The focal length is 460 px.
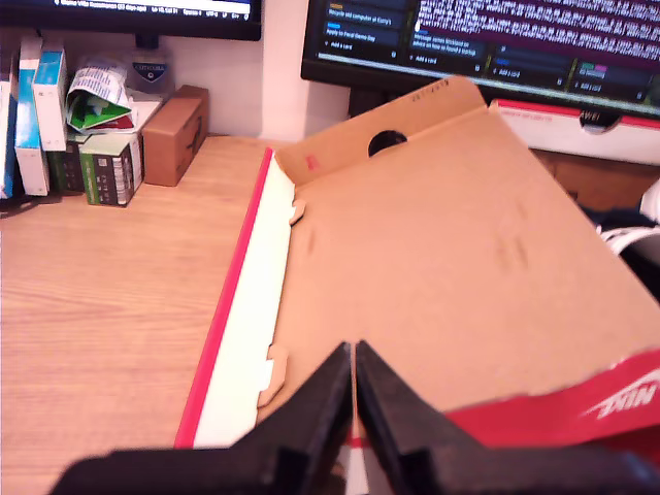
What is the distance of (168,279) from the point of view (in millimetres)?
343

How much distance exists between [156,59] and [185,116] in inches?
4.04

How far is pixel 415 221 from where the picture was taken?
31.3 centimetres

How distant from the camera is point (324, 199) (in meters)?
0.403

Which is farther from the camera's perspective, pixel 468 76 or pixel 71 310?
pixel 468 76

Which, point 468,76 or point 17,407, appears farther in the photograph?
point 468,76

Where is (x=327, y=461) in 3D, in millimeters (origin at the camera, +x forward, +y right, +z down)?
(89, -3, 39)

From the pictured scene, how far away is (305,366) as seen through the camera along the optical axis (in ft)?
0.845

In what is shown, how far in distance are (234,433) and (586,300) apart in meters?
0.170

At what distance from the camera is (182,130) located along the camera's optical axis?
1.448 ft

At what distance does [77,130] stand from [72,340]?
0.681 ft

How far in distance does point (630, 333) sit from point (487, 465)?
0.507ft

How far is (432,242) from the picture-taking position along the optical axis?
28.5 cm

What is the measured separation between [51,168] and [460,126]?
0.350 metres

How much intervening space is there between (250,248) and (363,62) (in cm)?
23.2

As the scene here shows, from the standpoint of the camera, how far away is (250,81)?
1.756 feet

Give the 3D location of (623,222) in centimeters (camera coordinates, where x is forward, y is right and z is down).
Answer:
(33.3, 20.0, -2.5)

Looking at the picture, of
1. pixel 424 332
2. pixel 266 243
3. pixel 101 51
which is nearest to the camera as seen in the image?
pixel 424 332

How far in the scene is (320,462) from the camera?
0.082 meters

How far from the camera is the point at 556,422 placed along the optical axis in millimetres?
164

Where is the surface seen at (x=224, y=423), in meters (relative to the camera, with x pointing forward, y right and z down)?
(0.221, -0.056, 0.079)

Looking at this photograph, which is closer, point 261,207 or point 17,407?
point 17,407

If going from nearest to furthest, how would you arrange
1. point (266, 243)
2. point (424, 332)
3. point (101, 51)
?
point (424, 332) → point (266, 243) → point (101, 51)
